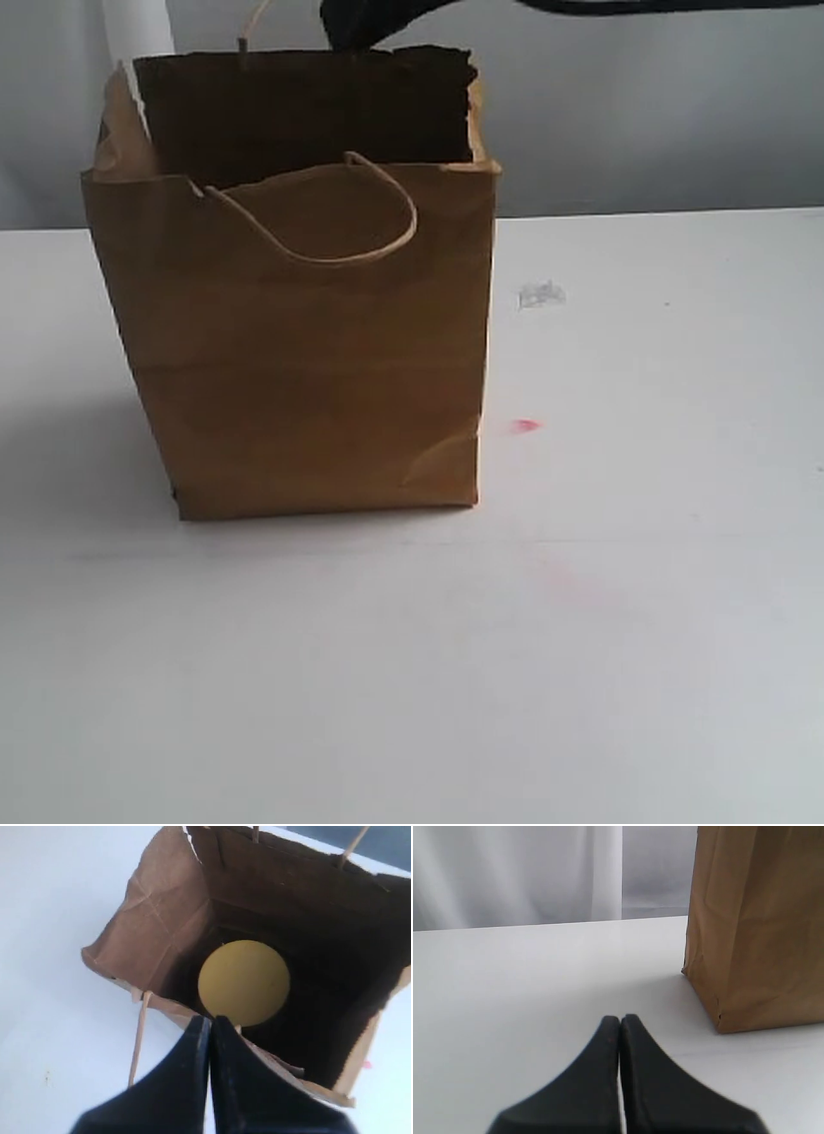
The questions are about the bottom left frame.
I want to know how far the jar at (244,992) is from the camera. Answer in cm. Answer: Roughly 30.6 centimeters
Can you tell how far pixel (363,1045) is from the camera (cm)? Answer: Roughly 19.1 centimeters
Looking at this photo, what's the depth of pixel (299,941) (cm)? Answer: Roughly 34.4 centimeters
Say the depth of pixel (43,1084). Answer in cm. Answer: Roughly 48.9 centimeters
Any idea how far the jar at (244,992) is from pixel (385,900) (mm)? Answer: Roughly 140 millimeters
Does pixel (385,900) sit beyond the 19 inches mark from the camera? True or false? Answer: False
